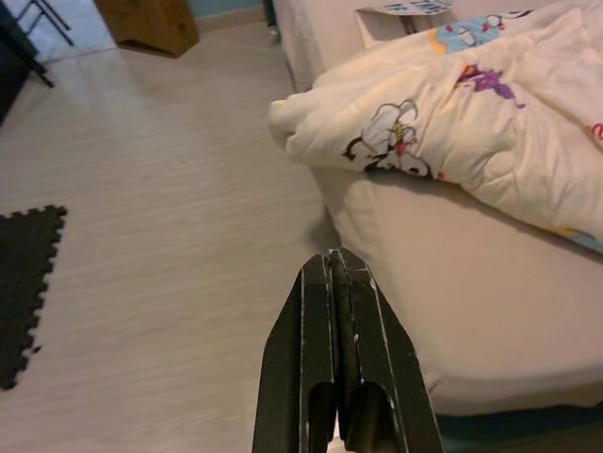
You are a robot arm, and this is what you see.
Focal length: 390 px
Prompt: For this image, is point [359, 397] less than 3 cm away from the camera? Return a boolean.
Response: False

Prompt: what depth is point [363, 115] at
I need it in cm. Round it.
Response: 55 cm.

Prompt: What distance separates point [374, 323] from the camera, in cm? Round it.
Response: 8 cm.

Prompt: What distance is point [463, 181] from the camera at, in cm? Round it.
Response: 53 cm.

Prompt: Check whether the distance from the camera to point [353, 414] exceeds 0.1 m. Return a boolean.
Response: False

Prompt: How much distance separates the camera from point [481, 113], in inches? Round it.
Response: 20 in.

